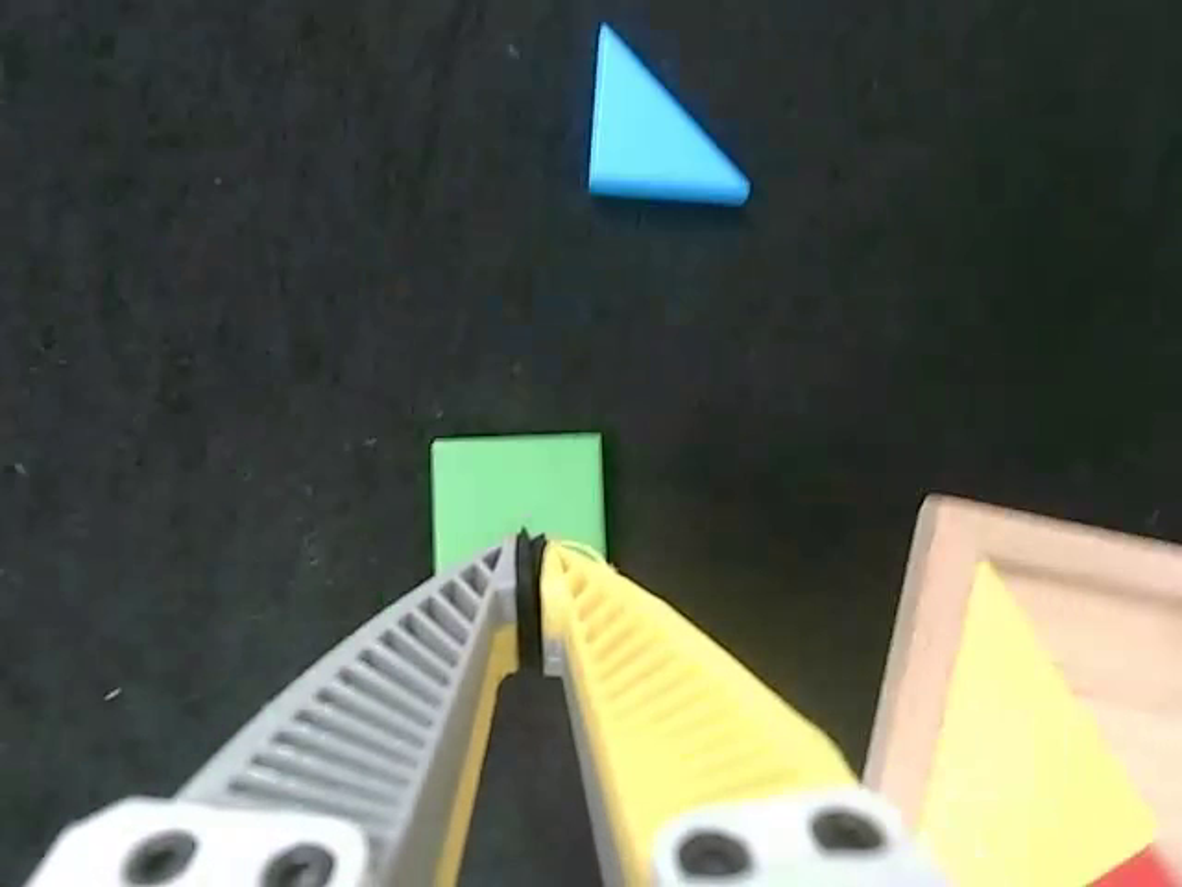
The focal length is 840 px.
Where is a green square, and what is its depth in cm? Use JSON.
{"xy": [518, 488], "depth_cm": 17.2}
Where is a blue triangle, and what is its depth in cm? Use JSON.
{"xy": [654, 139], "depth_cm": 17.5}
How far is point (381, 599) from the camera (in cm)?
18.1
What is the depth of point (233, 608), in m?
0.181
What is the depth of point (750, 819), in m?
0.073
